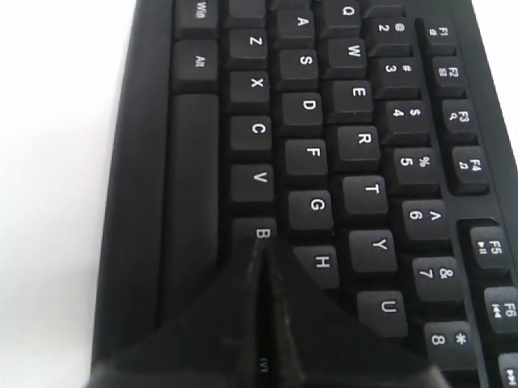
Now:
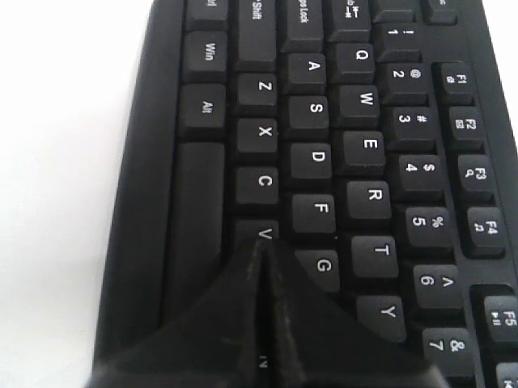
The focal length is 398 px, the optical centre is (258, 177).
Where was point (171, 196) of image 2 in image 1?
[167, 146]
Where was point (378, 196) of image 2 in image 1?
[367, 140]
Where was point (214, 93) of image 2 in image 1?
[207, 49]
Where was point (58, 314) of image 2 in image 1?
[60, 263]
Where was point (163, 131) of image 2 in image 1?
[157, 85]
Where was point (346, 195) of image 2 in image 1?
[336, 139]
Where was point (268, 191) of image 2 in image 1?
[262, 137]
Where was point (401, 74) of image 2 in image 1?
[386, 28]
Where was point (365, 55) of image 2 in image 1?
[351, 11]
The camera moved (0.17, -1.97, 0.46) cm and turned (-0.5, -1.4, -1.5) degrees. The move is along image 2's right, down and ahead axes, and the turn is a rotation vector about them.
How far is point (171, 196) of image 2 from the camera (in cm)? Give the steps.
Same point in image 1: (167, 146)
Lens distortion: small
Corrected for the turn = (167, 146) rotated by (0.5, 1.4, 1.5) degrees = (178, 140)
Parallax in y = 140 - 196 = -56 px
Pixels from centre = 140 - 177 = -37 px
Depth = (focal length * move down - pixels from centre * move ahead) / parallax = (398 * (-1.97) - (-37) * 0.46) / (-56) = (-784.06 - (-17.02)) / (-56) = -767.04 / (-56) = 13.7 cm
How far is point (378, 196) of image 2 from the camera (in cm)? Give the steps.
Same point in image 1: (367, 140)
Lens distortion: small
Corrected for the turn = (367, 140) rotated by (0.5, 1.4, 1.5) degrees = (379, 139)
Parallax in y = 139 - 196 = -57 px
Pixels from centre = 139 - 177 = -38 px
Depth = (focal length * move down - pixels from centre * move ahead) / parallax = (398 * (-1.97) - (-38) * 0.46) / (-57) = (-784.06 - (-17.48)) / (-57) = -766.58 / (-57) = 13.4 cm
